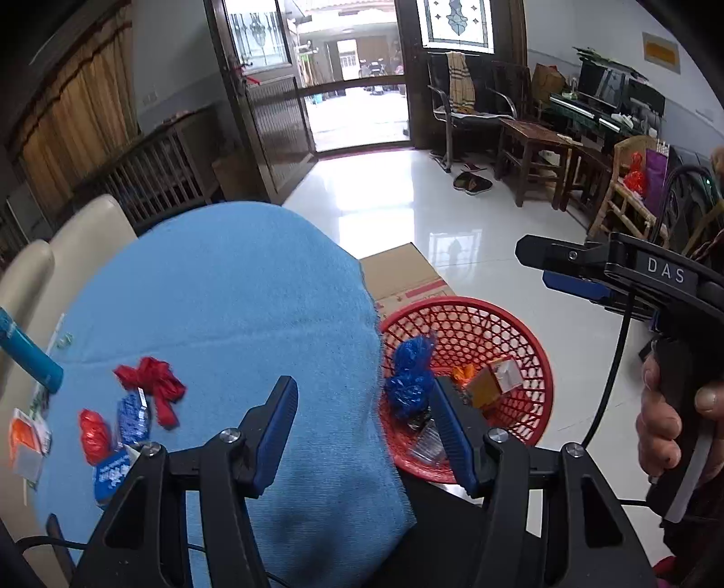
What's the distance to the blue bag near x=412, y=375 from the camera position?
about 34.8 cm

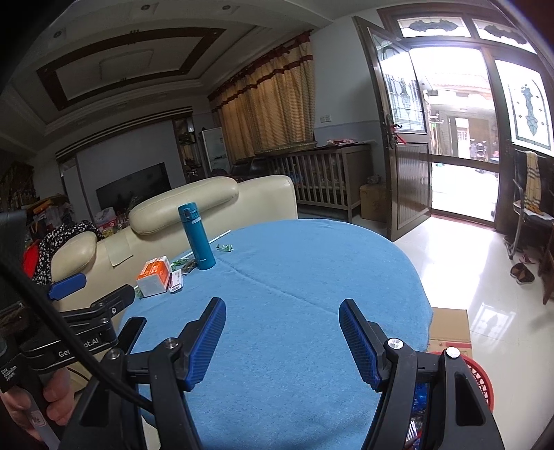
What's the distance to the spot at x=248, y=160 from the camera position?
about 383.4 cm

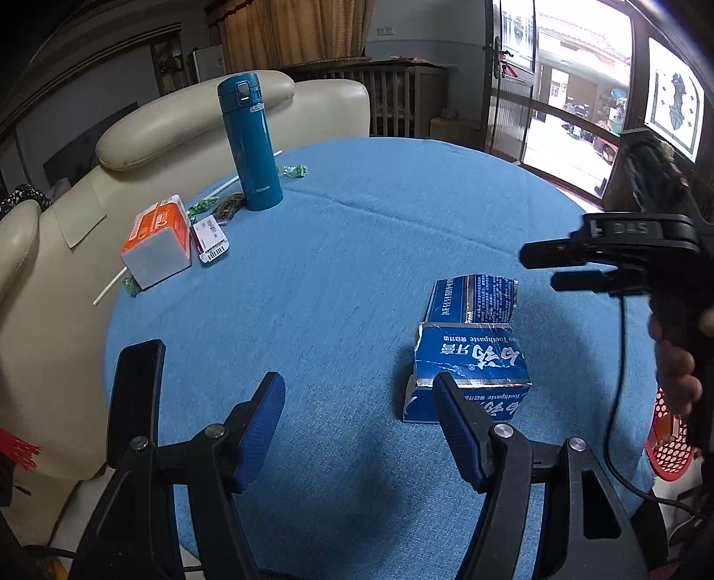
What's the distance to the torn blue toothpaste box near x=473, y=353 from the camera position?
about 18.1 cm

